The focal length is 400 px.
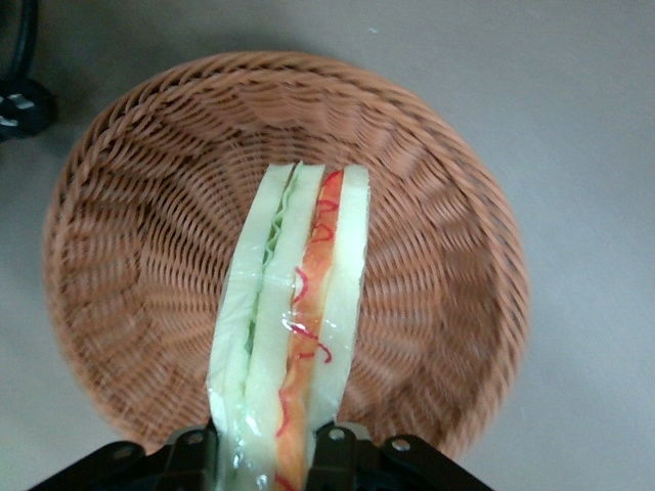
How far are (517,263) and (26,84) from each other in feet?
1.03

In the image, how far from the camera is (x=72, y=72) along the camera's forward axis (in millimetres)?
264

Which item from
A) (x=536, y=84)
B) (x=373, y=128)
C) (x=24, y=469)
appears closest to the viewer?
(x=373, y=128)

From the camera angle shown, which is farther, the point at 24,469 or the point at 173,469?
the point at 24,469

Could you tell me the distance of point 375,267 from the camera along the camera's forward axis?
256 millimetres

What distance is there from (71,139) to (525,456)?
41.1cm

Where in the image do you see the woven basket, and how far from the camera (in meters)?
(133, 256), 0.280 meters

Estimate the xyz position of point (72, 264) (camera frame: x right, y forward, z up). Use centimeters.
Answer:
(-16.3, 24.9, -0.9)

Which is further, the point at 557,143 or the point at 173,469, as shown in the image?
the point at 557,143

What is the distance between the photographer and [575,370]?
0.922ft

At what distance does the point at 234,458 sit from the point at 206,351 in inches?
7.33

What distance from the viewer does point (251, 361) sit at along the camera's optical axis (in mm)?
125

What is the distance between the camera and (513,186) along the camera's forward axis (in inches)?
9.87

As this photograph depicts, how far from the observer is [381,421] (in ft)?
0.93

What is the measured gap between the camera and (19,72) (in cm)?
26.0

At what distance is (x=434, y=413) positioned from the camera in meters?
0.26

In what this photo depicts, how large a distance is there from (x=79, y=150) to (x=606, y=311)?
34.4 cm

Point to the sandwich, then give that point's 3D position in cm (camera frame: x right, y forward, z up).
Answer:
[291, 317], at (-1.3, 12.9, -2.2)

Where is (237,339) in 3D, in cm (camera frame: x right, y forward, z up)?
(-3.0, 12.7, -2.8)
